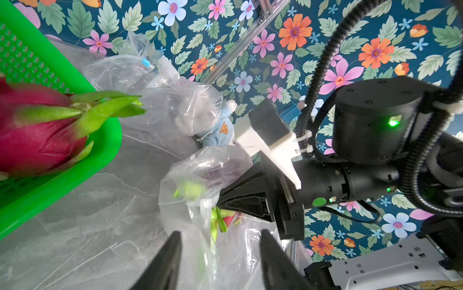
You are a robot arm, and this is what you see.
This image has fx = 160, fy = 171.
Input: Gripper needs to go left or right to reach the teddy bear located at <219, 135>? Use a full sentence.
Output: With respect to the fingers, the teddy bear located at <219, 135> is located on the left.
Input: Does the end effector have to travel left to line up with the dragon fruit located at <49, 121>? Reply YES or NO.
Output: YES
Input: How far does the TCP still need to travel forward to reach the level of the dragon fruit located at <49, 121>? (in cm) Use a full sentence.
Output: The axial distance from the jaws to the dragon fruit located at <49, 121> is 7.2 centimeters.
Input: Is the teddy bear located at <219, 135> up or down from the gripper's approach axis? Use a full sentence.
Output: For pointing at the teddy bear located at <219, 135>, the required vertical shift in the gripper's frame is down.
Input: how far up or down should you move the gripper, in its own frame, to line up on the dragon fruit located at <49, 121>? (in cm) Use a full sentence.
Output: The up/down offset of the dragon fruit located at <49, 121> from the tool axis, in the gripper's frame, is 4.3 centimeters up.
